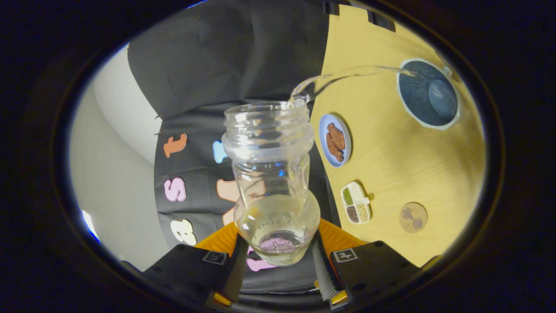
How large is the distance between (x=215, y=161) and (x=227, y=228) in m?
0.851

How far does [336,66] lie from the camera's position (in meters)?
0.321

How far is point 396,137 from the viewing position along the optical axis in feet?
0.676

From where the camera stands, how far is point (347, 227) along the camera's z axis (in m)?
0.465

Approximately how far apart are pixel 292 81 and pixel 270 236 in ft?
3.248

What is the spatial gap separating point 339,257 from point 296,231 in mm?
39

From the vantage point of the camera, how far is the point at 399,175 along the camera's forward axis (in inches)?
8.26

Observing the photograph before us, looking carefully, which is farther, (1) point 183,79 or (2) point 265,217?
(1) point 183,79

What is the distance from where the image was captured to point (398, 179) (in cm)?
21.3

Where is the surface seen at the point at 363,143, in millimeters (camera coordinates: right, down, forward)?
(208, -54, 320)

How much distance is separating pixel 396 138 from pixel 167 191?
1.313m

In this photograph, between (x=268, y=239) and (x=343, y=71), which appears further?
(x=343, y=71)

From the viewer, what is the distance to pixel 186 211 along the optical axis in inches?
29.78

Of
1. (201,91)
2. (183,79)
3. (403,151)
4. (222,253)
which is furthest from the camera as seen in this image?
(201,91)

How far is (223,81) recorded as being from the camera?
73.6 cm

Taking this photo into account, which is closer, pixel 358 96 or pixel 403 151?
pixel 403 151

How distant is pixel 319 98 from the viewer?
51.3cm

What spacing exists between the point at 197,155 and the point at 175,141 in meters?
0.356

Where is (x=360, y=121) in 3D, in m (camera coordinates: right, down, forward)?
(0.200, -0.117, 0.311)

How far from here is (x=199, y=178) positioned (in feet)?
2.723

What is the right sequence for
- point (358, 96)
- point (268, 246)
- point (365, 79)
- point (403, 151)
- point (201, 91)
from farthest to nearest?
point (201, 91) > point (358, 96) > point (365, 79) > point (403, 151) > point (268, 246)

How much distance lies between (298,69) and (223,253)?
968 mm

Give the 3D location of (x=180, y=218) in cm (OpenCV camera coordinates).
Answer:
(-71.5, 45.3, 73.9)
